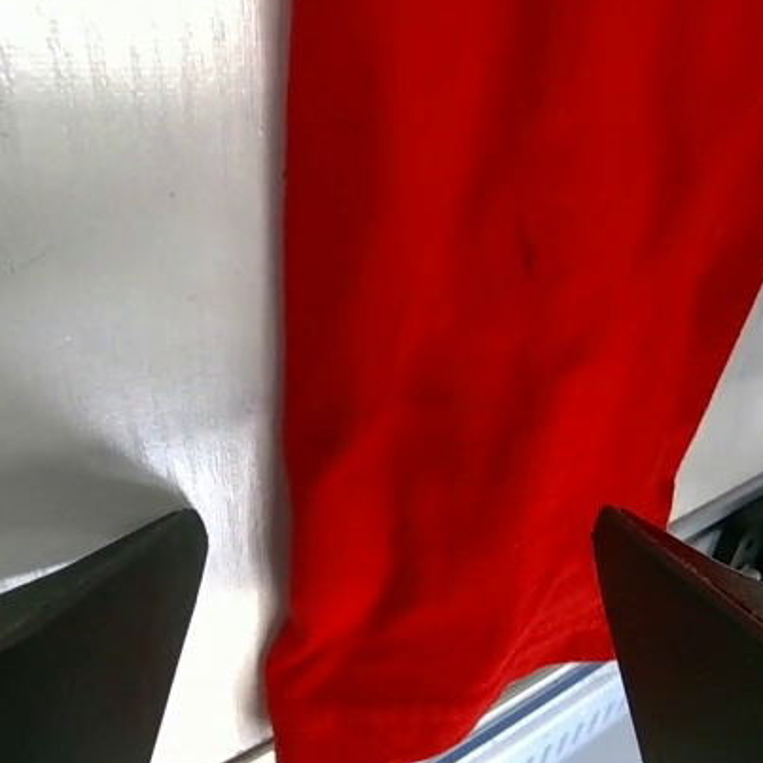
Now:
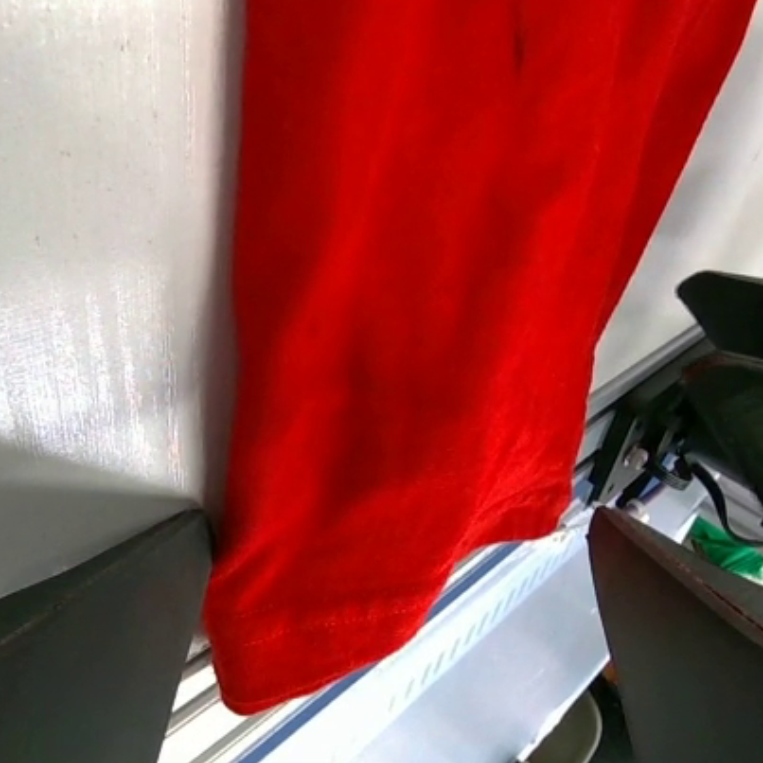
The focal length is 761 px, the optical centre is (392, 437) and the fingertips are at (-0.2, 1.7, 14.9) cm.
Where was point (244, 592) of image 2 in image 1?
[299, 683]
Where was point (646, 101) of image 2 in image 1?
[678, 269]
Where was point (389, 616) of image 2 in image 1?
[430, 722]
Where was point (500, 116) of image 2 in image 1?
[515, 306]
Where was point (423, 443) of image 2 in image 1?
[459, 572]
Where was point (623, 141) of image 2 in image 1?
[659, 305]
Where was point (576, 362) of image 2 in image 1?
[639, 496]
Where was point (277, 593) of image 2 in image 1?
[328, 688]
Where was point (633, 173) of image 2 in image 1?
[680, 332]
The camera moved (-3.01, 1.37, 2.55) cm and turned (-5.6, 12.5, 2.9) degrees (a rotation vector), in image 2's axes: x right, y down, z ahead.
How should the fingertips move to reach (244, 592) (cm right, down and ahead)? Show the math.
Match in image 1: (299, 683)
Lens distortion: small
Without the rotation = (299, 683) rotated by (5.6, -12.5, -2.9) degrees = (139, 622)
Shift in x = 139 - 244 = -105 px
Pixels from centre = 139 - 392 = -253 px
Depth = (focal length * move right - pixels from centre * move ahead) / shift = (761 * (-3.01) - (-253) * 2.55) / (-105) = (-2290.61 - (-645.15)) / (-105) = -1645.46 / (-105) = 15.7 cm
Right of the camera = (x - centre x) * depth / focal length = (244 - 392) * 15.7 / 761 = -3.1 cm
Down from the camera = (y - centre y) * depth / focal length = (592 - 437) * 15.7 / 761 = 3.2 cm
Offset = (right, down, depth) - fingertips = (-3.1, 3.2, 15.7) - (-0.2, 1.7, 14.9) = (-2.9, 1.5, 0.8) cm
Between the fingers? maybe
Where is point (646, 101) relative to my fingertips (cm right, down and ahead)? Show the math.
Match in image 1: (678, 269)
Lens distortion: small
Without the rotation = (678, 269) rotated by (5.6, -12.5, -2.9) degrees = (495, 190)
Shift in x = 495 - 646 = -151 px
Pixels from centre = 495 - 392 = 103 px
Depth = (focal length * move right - pixels from centre * move ahead) / shift = (761 * (-3.01) - 103 * 2.55) / (-151) = (-2290.61 - 262.65) / (-151) = -2553.26 / (-151) = 16.9 cm
Right of the camera = (x - centre x) * depth / focal length = (646 - 392) * 16.9 / 761 = 5.6 cm
Down from the camera = (y - centre y) * depth / focal length = (101 - 437) * 16.9 / 761 = -7.5 cm
Offset = (right, down, depth) - fingertips = (5.6, -7.5, 16.9) - (-0.2, 1.7, 14.9) = (5.8, -9.2, 2.0) cm
Between the fingers? no
